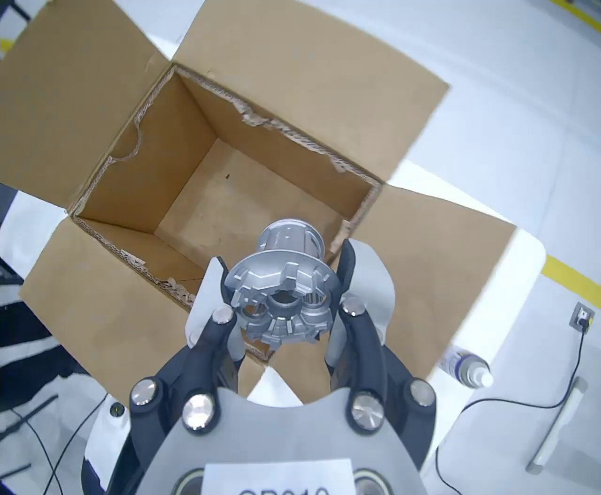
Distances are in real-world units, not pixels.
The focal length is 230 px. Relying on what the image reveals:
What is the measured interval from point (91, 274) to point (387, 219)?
1.093 feet

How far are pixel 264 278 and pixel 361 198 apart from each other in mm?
229

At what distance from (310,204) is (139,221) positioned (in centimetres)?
29.2

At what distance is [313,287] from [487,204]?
119.6 cm

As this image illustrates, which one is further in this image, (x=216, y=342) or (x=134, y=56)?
(x=134, y=56)

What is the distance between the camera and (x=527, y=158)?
942 millimetres

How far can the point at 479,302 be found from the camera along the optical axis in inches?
14.91

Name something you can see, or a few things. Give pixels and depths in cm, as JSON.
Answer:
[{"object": "white cap", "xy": [481, 378], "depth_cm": 27.5}, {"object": "open cardboard box", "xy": [140, 154], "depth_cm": 31.4}]

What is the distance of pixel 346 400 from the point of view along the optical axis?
6.0cm

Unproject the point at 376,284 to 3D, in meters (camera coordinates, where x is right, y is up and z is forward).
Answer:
(0.033, -0.015, 0.092)

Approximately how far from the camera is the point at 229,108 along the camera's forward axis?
0.279 meters

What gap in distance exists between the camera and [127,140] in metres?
0.287

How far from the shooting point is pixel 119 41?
0.229 meters

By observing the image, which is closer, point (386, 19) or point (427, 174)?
point (427, 174)

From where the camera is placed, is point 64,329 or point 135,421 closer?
point 135,421

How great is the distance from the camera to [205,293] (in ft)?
0.327

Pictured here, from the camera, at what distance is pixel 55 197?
253 millimetres

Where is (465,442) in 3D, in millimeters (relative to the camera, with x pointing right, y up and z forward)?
(723, -821, 890)
